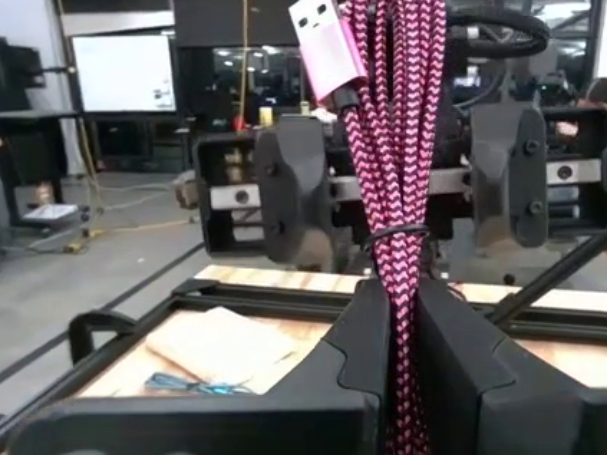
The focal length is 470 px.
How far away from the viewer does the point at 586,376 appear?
0.557m

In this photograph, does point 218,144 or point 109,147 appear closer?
point 218,144

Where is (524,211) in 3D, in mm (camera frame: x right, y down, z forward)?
(94, -7, 189)

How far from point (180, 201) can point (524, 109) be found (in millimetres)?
4934

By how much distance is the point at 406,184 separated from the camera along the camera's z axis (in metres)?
0.101

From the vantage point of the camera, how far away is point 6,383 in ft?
6.849

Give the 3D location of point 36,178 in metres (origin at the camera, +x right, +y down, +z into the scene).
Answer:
(-2.225, -0.413, 4.133)

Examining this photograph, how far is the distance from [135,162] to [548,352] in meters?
5.661

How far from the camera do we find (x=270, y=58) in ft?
15.511

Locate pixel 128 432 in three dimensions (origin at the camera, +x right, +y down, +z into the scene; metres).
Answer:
(-0.013, 0.016, 0.037)

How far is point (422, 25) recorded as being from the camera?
10.4 centimetres

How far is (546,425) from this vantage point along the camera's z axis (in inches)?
1.57

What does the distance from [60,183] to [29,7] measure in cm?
166.4

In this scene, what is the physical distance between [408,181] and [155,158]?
589.8 centimetres

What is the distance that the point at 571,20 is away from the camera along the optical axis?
13.324ft

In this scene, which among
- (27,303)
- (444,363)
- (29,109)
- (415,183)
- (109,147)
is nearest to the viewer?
(444,363)

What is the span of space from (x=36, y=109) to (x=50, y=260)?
1420 millimetres

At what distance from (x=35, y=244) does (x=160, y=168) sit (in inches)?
84.39

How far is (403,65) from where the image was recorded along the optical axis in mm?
106

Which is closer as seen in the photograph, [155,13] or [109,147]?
[155,13]

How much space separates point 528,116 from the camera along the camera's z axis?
0.185m

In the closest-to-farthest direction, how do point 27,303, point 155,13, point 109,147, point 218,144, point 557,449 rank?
point 557,449 → point 218,144 → point 27,303 → point 155,13 → point 109,147

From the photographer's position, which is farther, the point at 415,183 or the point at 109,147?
the point at 109,147
